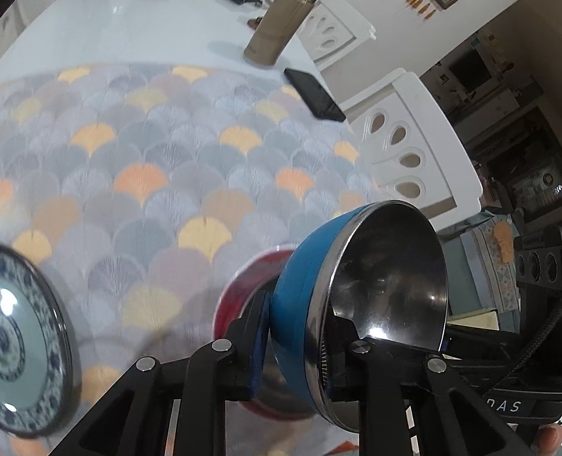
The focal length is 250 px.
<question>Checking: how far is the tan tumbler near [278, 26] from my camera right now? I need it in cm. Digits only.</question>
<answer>33.7</answer>
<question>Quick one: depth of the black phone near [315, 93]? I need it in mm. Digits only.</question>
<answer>436</answer>
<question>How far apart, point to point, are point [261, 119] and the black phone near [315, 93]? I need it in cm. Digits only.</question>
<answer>16.5</answer>
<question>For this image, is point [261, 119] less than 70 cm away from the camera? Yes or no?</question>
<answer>yes</answer>
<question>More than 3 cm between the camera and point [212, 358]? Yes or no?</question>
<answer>yes</answer>
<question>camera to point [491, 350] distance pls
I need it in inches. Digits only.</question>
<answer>4.6</answer>
